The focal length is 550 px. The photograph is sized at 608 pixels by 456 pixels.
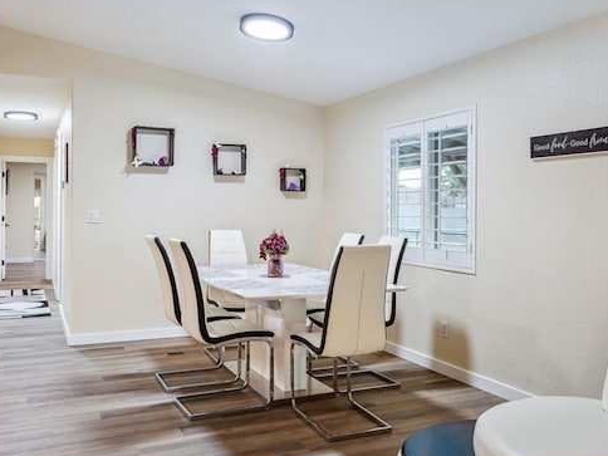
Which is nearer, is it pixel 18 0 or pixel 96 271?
pixel 18 0

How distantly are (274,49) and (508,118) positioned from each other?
6.08 feet

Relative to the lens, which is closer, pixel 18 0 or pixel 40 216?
pixel 18 0

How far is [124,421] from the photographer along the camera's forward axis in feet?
10.2

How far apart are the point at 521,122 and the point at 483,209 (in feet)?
2.06

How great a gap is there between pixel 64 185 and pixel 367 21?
3666mm

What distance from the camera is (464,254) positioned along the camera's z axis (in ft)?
12.9

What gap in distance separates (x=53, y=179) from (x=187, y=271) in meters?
6.08

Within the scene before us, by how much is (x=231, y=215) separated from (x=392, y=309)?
85.1 inches

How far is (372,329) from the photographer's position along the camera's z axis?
3126 millimetres

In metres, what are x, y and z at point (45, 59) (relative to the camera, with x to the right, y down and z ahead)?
(-2.23, -1.45, 4.61)

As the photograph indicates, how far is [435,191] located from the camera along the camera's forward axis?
423 cm

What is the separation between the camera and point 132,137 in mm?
4884

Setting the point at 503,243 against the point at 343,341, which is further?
the point at 503,243

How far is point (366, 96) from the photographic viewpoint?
16.7ft

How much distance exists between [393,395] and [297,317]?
830 millimetres

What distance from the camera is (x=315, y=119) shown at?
5829 mm

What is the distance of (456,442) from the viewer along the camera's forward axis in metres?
2.18

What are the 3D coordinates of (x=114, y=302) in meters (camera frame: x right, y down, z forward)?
(-1.72, 0.67, 4.92)

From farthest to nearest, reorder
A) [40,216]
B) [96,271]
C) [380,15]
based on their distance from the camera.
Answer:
[40,216], [96,271], [380,15]

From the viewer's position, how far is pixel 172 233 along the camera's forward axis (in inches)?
202

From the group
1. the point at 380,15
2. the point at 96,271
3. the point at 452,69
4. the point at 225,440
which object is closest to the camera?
the point at 225,440

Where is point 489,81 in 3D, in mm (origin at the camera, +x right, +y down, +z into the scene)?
(1252, -995, 3722)
